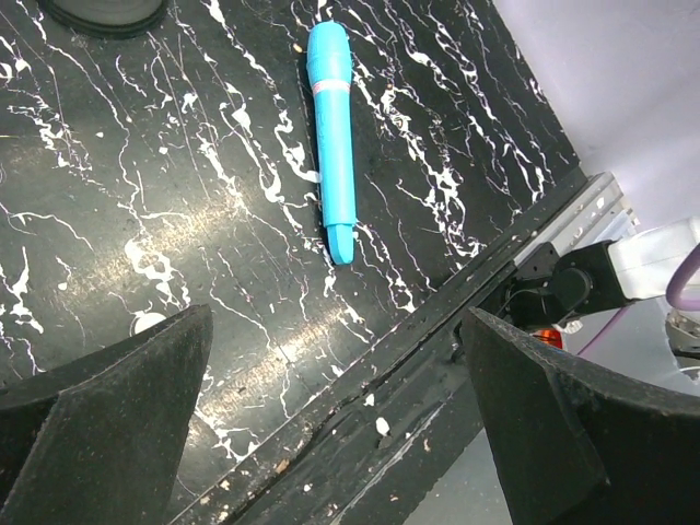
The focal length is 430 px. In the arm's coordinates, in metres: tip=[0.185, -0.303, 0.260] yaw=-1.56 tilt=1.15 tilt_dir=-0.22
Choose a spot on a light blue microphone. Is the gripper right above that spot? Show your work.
Light blue microphone: pixel (329, 62)
Spot straight below the gripper: (208, 342)
Error right in the picture: about 0.085 m
Error up in the picture: about 0.262 m
Picture right, in the arm's axes = (cos(yaw), sin(yaw)) = (cos(-1.56), sin(-1.56)) = (0.011, -1.000)
Picture up, in the arm's axes = (-sin(yaw), cos(yaw)) = (1.000, 0.011)
Move = error right * picture right + error up * picture up = 0.085 * (0.011, -1.000) + 0.262 * (1.000, 0.011) = (0.263, -0.082) m
Goal = tip + move = (0.185, -0.303) + (0.263, -0.082) = (0.448, -0.385) m
Distance to move = sqrt(0.263^2 + (-0.082)^2) = 0.275 m
Lined up (within 0.02 m)? 0.275 >= 0.02, so no
